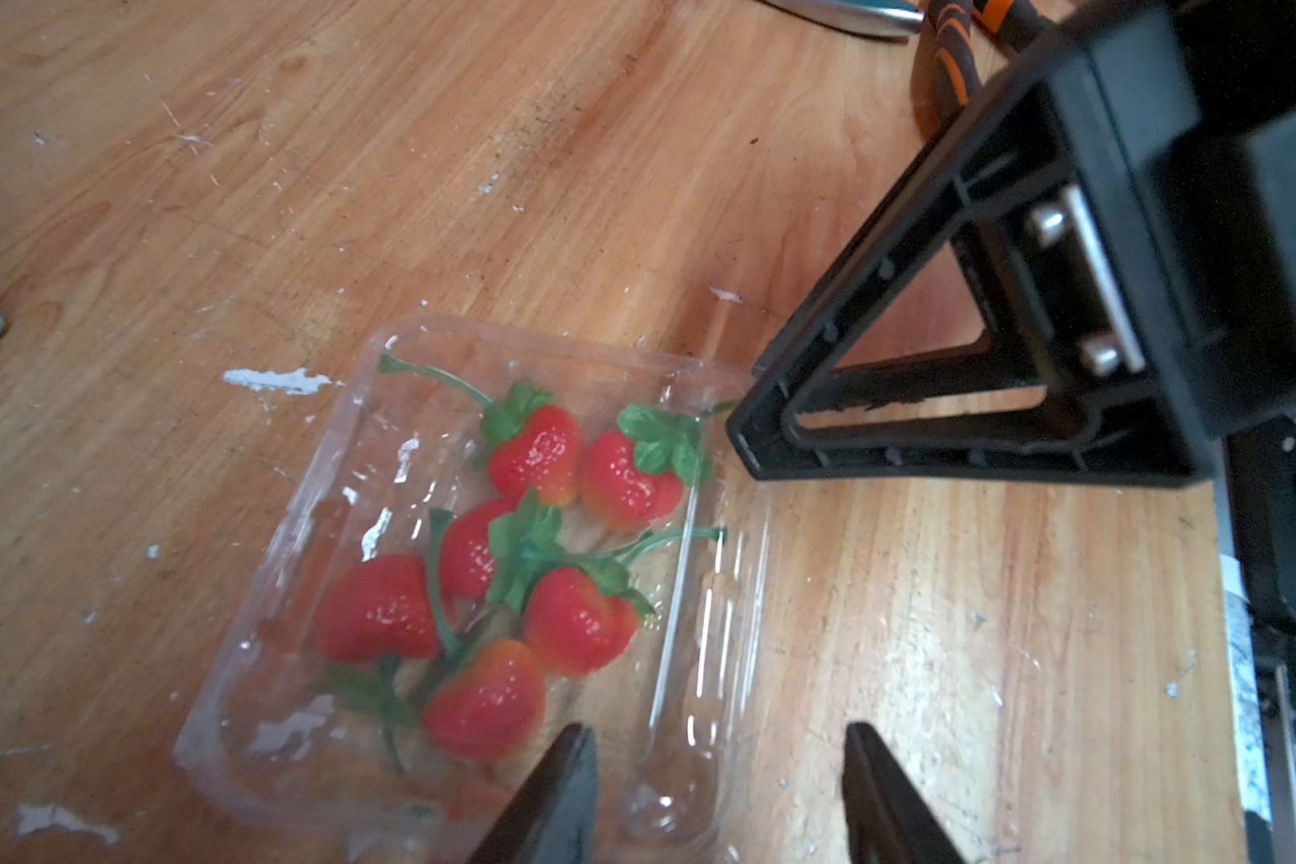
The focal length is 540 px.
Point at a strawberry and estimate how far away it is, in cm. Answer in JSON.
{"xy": [483, 715], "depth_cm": 12.8}
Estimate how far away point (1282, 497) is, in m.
0.178
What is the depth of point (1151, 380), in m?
0.093
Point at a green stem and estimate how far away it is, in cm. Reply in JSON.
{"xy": [393, 366], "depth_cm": 16.2}
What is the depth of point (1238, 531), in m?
0.181
